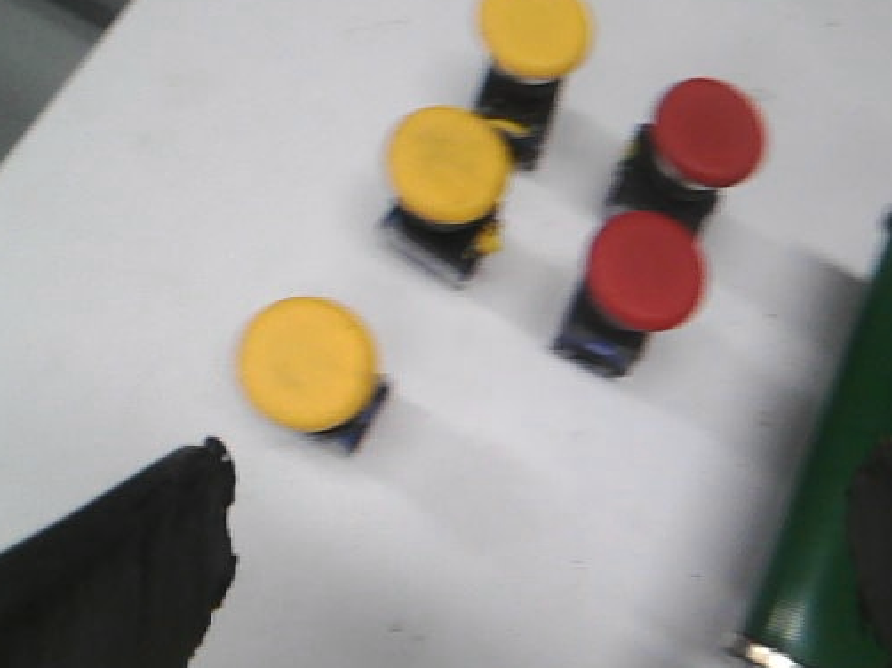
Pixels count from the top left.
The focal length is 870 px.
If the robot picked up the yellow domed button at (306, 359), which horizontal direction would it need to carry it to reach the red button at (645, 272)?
right
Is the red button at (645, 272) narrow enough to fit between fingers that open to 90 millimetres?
Yes.
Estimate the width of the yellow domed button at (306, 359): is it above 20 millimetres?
Yes.
